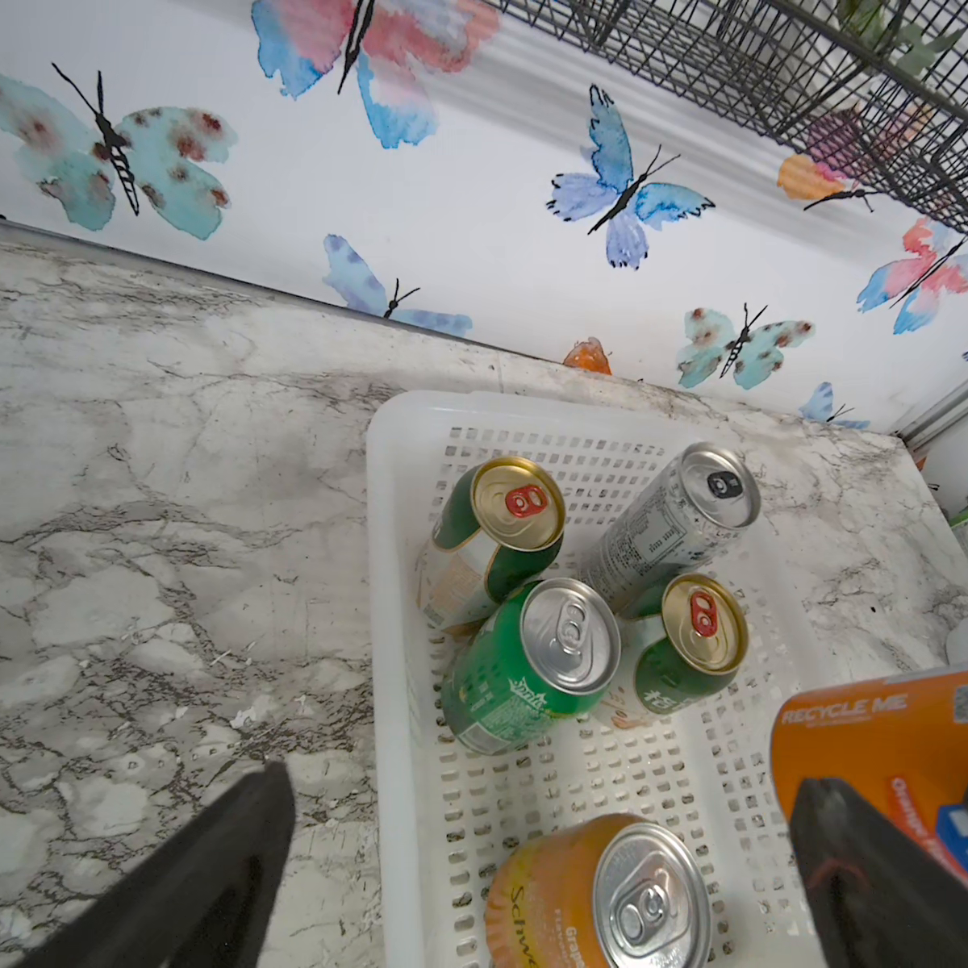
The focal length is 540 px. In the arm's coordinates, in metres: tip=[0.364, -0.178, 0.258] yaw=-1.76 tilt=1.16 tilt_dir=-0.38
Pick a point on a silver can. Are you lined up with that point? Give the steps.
Silver can: pixel (691, 512)
Where the gripper would land if lowered straight down: (391, 870)
Error right in the picture: about 0.127 m
Error up in the picture: about 0.151 m
Picture right, in the arm's axes = (cos(yaw), sin(yaw)) = (cos(-1.76), sin(-1.76)) = (-0.188, -0.982)
Picture up, in the arm's axes = (-sin(yaw), cos(yaw)) = (0.982, -0.188)
Move = error right * picture right + error up * picture up = 0.127 * (-0.188, -0.982) + 0.151 * (0.982, -0.188) = (0.124, -0.153) m
Target = tip + move = (0.364, -0.178) + (0.124, -0.153) = (0.488, -0.331) m
Distance to move = sqrt(0.124^2 + (-0.153)^2) = 0.197 m
Lined up (within 0.02 m)? 0.197 >= 0.02, so no
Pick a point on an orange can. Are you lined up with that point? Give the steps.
Orange can: pixel (600, 889)
Where the gripper would land if lowered straight down: (391, 870)
Error right in the picture: about 0.077 m
Error up in the picture: about -0.006 m
Picture right, in the arm's axes = (cos(yaw), sin(yaw)) = (cos(-1.76), sin(-1.76)) = (-0.188, -0.982)
Picture up, in the arm's axes = (-sin(yaw), cos(yaw)) = (0.982, -0.188)
Move = error right * picture right + error up * picture up = 0.077 * (-0.188, -0.982) + (-0.006) * (0.982, -0.188) = (-0.020, -0.074) m
Target = tip + move = (0.364, -0.178) + (-0.020, -0.074) = (0.344, -0.252) m
Distance to move = sqrt((-0.020)^2 + (-0.074)^2) = 0.077 m
Lined up (within 0.02 m)? 0.077 >= 0.02, so no
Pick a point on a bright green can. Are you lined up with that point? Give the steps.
Bright green can: pixel (536, 667)
Where the gripper would land if lowered straight down: (391, 870)
Error right in the picture: about 0.049 m
Error up in the picture: about 0.070 m
Picture right, in the arm's axes = (cos(yaw), sin(yaw)) = (cos(-1.76), sin(-1.76)) = (-0.188, -0.982)
Picture up, in the arm's axes = (-sin(yaw), cos(yaw)) = (0.982, -0.188)
Move = error right * picture right + error up * picture up = 0.049 * (-0.188, -0.982) + 0.070 * (0.982, -0.188) = (0.060, -0.061) m
Target = tip + move = (0.364, -0.178) + (0.060, -0.061) = (0.424, -0.239) m
Distance to move = sqrt(0.060^2 + (-0.061)^2) = 0.086 m
Lined up (within 0.02 m)? 0.086 >= 0.02, so no
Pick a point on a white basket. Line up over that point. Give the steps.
White basket: pixel (686, 771)
Where the gripper would land if lowered straight down: (391, 870)
Error right in the picture: about 0.208 m
Error up in the picture: about 0.065 m
Picture right, in the arm's axes = (cos(yaw), sin(yaw)) = (cos(-1.76), sin(-1.76)) = (-0.188, -0.982)
Picture up, in the arm's axes = (-sin(yaw), cos(yaw)) = (0.982, -0.188)
Move = error right * picture right + error up * picture up = 0.208 * (-0.188, -0.982) + 0.065 * (0.982, -0.188) = (0.025, -0.216) m
Target = tip + move = (0.364, -0.178) + (0.025, -0.216) = (0.389, -0.394) m
Distance to move = sqrt(0.025^2 + (-0.216)^2) = 0.217 m
Lined up already (within 0.02 m)? 0.217 >= 0.02, so no
